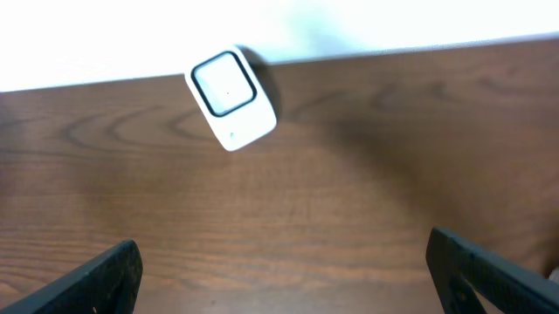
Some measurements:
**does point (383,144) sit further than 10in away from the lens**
yes

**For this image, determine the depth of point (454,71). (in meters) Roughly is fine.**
0.44m.

